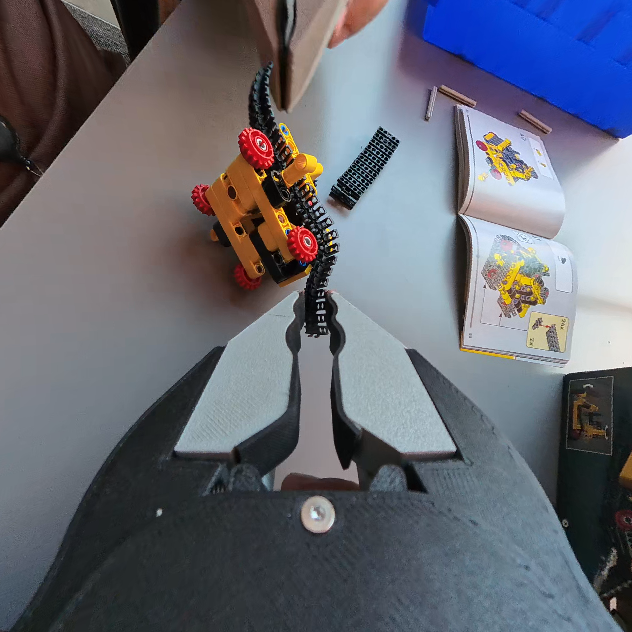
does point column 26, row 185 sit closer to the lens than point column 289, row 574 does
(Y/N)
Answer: N.
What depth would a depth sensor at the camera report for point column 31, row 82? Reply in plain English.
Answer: The camera is 20.3 cm from point column 31, row 82.
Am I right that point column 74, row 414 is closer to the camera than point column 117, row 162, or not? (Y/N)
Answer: Y.
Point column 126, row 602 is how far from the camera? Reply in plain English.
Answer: It's roughly 4.0 cm from the lens.
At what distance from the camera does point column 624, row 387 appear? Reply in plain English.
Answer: That's 18.3 cm.
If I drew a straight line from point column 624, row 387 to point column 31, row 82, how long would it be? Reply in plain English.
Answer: Roughly 45.7 cm.
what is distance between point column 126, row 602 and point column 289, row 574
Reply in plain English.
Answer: Approximately 2.3 cm.
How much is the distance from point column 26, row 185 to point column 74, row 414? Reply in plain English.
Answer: The distance is about 18.9 cm.
